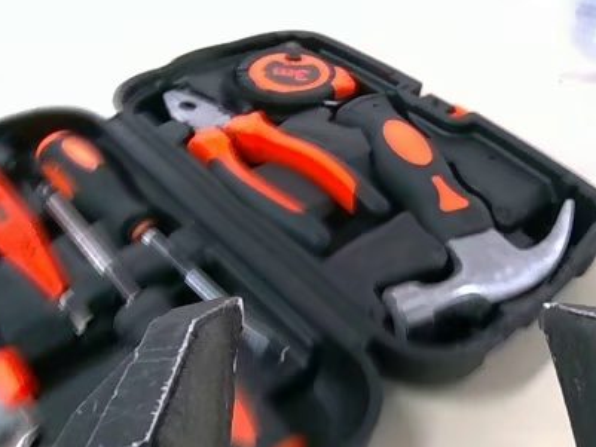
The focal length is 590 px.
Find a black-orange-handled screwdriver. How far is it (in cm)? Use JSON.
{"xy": [6, 222], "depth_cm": 23.9}
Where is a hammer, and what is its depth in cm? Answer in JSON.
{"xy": [495, 271], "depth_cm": 23.5}
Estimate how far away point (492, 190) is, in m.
0.28
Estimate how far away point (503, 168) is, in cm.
28.9
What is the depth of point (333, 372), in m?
0.21
